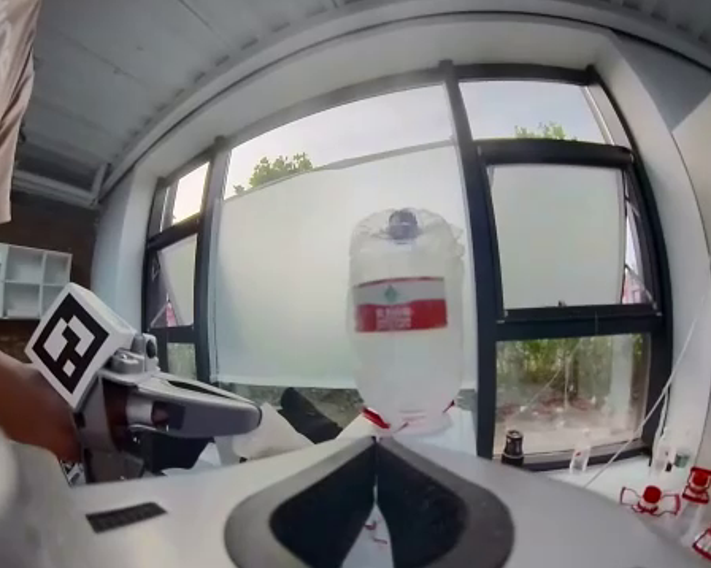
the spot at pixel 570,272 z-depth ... 84.8 centimeters.
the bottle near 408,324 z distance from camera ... 41.1 centimeters.
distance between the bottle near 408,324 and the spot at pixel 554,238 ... 98.2 centimeters.
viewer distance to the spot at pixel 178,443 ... 16.6 centimeters.
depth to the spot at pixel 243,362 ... 137.6 centimeters.
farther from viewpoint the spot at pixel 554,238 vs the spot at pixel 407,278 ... The spot at pixel 554,238.
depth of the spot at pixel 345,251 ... 122.2 centimeters.
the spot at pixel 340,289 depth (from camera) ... 120.3 centimeters.
